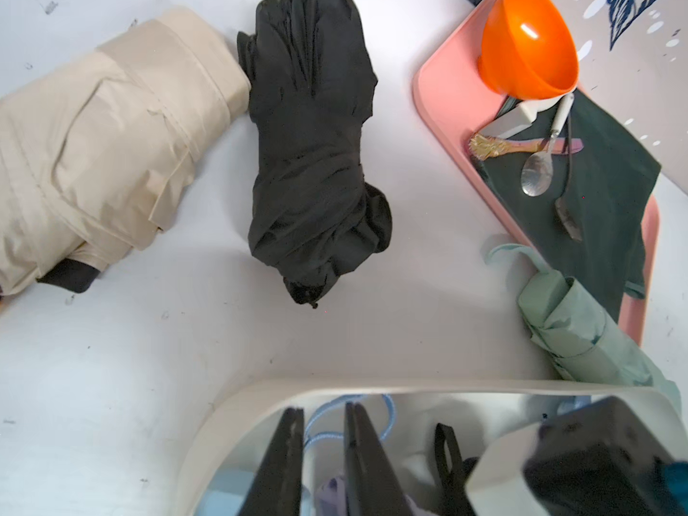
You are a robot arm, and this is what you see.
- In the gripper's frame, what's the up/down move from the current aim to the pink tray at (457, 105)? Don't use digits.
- Up: five centimetres.
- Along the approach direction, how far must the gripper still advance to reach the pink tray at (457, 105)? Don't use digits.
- Twenty-eight centimetres.
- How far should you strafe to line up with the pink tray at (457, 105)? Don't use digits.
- Right: thirteen centimetres.
